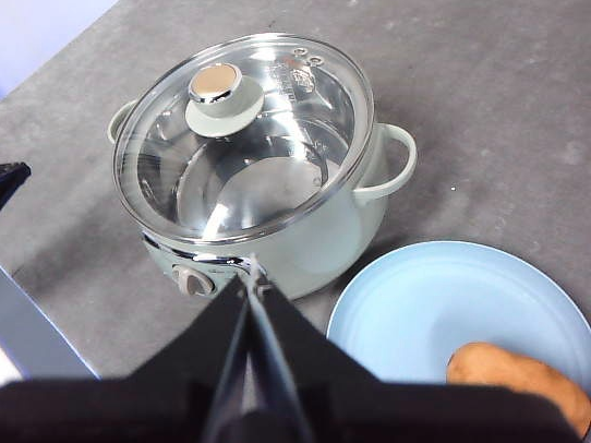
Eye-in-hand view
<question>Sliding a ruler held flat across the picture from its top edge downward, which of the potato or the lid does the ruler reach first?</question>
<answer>the lid</answer>
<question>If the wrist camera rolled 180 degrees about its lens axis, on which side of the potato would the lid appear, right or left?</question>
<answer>right</answer>
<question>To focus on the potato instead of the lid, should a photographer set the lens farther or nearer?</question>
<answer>nearer</answer>
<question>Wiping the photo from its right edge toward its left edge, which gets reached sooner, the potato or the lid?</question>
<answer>the potato</answer>
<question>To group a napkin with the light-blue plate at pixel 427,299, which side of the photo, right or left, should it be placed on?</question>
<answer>right</answer>
